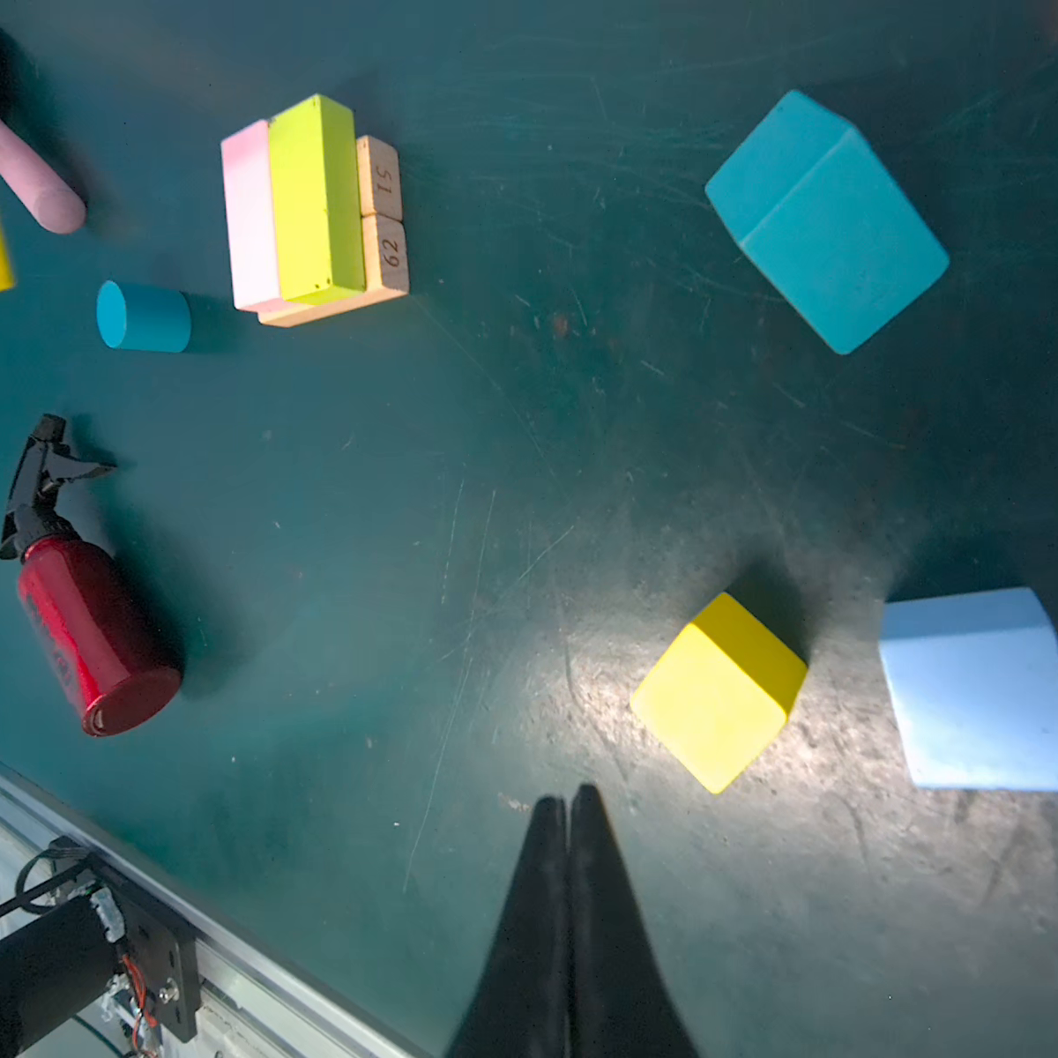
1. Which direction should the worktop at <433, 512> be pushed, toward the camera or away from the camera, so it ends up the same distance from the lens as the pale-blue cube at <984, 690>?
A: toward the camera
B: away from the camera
A
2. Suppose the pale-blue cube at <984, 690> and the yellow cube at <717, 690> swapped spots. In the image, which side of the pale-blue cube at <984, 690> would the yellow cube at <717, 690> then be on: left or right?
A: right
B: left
A
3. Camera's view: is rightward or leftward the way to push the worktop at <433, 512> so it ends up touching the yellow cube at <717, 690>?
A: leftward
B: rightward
B
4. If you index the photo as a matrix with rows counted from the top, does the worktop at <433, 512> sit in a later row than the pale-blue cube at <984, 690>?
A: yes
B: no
B
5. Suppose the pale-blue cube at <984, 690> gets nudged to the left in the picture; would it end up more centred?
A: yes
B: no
A
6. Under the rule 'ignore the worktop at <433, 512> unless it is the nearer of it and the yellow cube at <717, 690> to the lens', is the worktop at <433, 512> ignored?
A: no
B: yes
B
